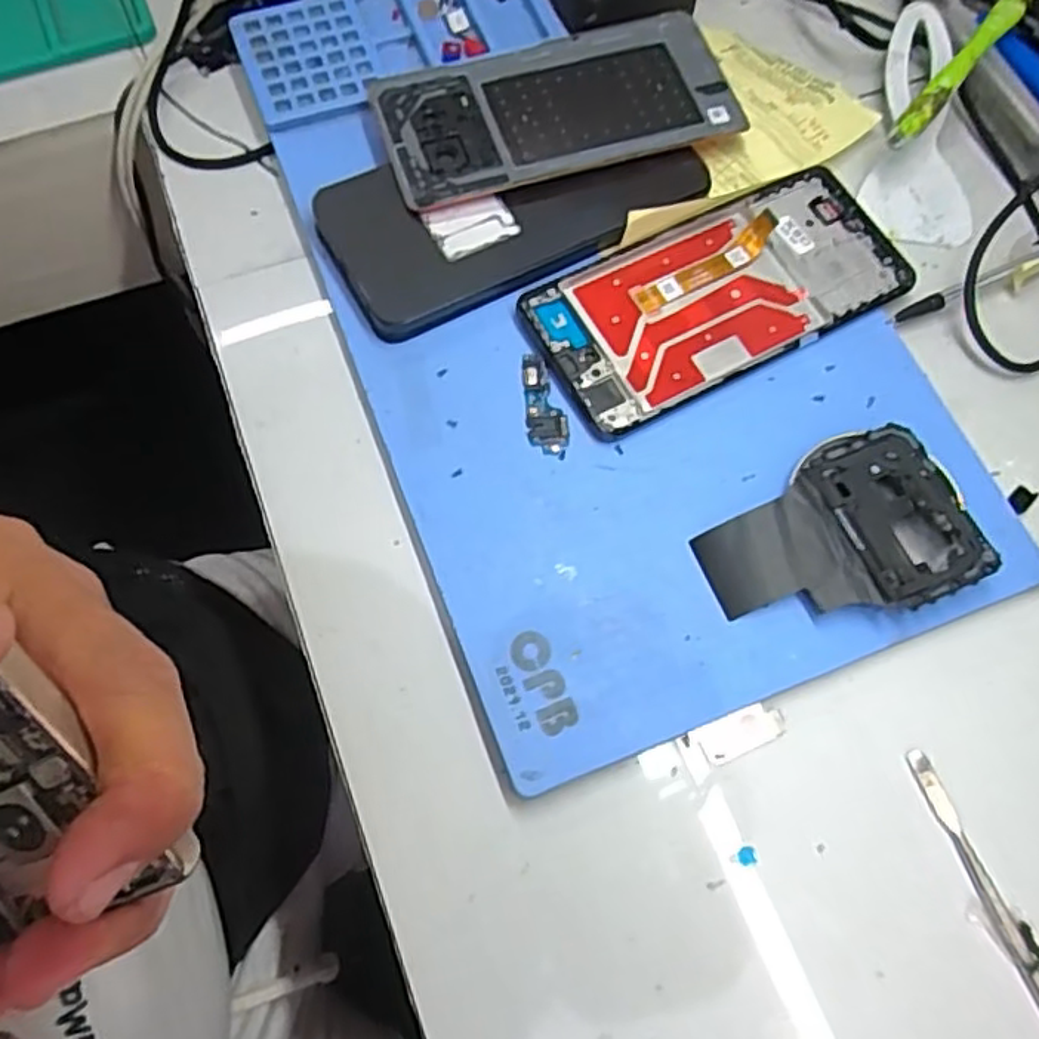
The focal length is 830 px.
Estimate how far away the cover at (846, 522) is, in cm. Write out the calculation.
Edges: (717, 603), (954, 485)
Real span ≈ 9.9 cm
Span in pixels = √((954 - 717)² + (603 - 485)²) = 265 px
Distance from the camera = focal length × real span / span in pixels = 830 × 9.9 / 265 = 31.0 cm
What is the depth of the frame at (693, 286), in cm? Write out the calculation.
Edges: (555, 374), (869, 218)
Real span ≈ 15.0 cm
Span in pixels = √((869 - 555)² + (374 - 218)²) = 351 px
Distance from the camera = focal length × real span / span in pixels = 830 × 15.0 / 351 = 35.5 cm
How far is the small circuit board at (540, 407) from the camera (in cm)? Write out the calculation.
Edges: (538, 356), (547, 454)
Real span ≈ 4.0 cm
Span in pixels = √((547 - 538)² + (454 - 356)²) = 98 px
Distance from the camera = focal length × real span / span in pixels = 830 × 4.0 / 98 = 33.9 cm
